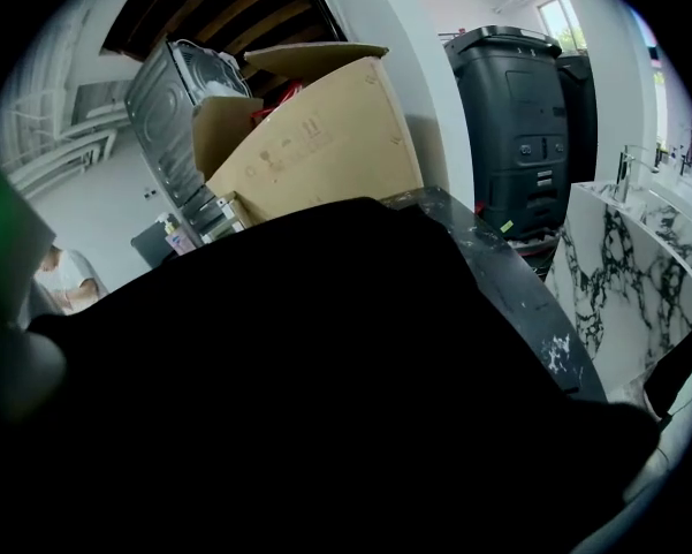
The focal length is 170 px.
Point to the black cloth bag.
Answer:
(321,382)

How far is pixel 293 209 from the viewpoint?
16.84 inches

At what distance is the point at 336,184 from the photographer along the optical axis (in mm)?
370

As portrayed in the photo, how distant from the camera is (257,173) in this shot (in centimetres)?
35.2

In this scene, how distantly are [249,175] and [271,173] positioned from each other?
0.06 meters

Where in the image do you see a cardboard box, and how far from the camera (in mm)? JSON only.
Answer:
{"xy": [310, 128], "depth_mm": 274}

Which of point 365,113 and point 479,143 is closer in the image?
point 365,113

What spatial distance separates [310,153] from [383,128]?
0.16 m

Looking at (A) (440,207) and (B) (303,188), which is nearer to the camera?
(A) (440,207)

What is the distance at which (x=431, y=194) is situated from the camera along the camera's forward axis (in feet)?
1.01

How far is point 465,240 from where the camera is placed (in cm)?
17.8

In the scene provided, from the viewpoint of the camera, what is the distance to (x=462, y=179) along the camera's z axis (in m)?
0.48

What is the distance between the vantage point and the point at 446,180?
510 mm

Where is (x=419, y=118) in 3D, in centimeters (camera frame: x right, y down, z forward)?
(28.5, -60.4, 49.1)

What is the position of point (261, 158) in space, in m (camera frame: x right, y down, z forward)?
(-0.190, -0.268, 0.323)

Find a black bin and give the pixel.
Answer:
(516, 116)

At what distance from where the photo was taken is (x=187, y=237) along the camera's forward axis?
46.3cm

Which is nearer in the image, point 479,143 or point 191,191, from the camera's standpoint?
point 479,143

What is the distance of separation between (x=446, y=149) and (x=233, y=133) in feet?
2.35

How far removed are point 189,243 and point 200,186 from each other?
40.0cm
